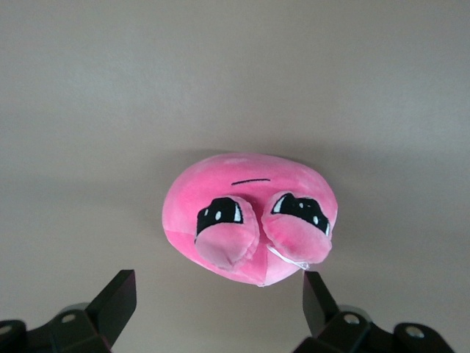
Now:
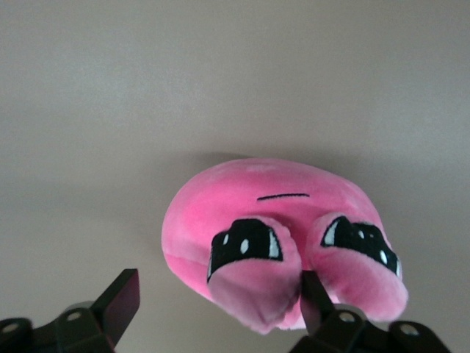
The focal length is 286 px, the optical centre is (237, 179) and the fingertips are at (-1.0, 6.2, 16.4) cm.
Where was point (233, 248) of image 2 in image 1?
[210, 217]
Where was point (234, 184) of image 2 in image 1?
[214, 174]
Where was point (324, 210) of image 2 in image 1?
[278, 189]
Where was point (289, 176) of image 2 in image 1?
[256, 166]
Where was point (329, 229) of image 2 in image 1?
[277, 202]
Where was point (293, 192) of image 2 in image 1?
[258, 178]
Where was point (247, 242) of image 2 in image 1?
[219, 212]
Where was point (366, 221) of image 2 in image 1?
[307, 196]
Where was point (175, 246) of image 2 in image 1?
[172, 223]
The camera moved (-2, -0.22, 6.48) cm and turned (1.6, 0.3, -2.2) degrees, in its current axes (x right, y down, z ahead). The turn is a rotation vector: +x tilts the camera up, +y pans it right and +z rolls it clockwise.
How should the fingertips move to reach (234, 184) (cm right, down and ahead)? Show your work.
Same point in image 1: (214, 174)
Lens distortion: small
Without the rotation = (214, 174) rotated by (-1.6, -0.3, 2.2) degrees = (213, 181)
Shift in x = 213 - 234 = -21 px
Pixels from centre = 213 - 237 = -24 px
Depth = (focal length * move right - pixels from centre * move ahead) / shift = (286 * (-2) - (-24) * 6.48) / (-21) = (-572 - (-155.52)) / (-21) = -416.48 / (-21) = 19.8 cm
Right of the camera = (x - centre x) * depth / focal length = (234 - 237) * 19.8 / 286 = -0.2 cm
Down from the camera = (y - centre y) * depth / focal length = (184 - 179) * 19.8 / 286 = 0.3 cm
From the fingertips = (right, down, depth) - fingertips = (-0.2, 0.3, 19.8) - (-1.0, 6.2, 16.4) = (0.8, -5.9, 3.4) cm
Is that point where the fingertips would close? no
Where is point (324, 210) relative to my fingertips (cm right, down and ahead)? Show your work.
Same point in image 1: (278, 189)
Lens distortion: small
Without the rotation = (278, 189) rotated by (-1.6, -0.3, 2.2) degrees = (276, 199)
Shift in x = 276 - 324 = -48 px
Pixels from centre = 276 - 237 = 39 px
Depth = (focal length * move right - pixels from centre * move ahead) / shift = (286 * (-2) - 39 * 6.48) / (-48) = (-572 - 252.72) / (-48) = -824.72 / (-48) = 17.2 cm
Right of the camera = (x - centre x) * depth / focal length = (324 - 237) * 17.2 / 286 = 5.2 cm
Down from the camera = (y - centre y) * depth / focal length = (210 - 179) * 17.2 / 286 = 1.9 cm
From the fingertips = (right, down, depth) - fingertips = (5.2, 1.9, 17.2) - (-1.0, 6.2, 16.4) = (6.2, -4.3, 0.8) cm
Is that point where the fingertips would close? no
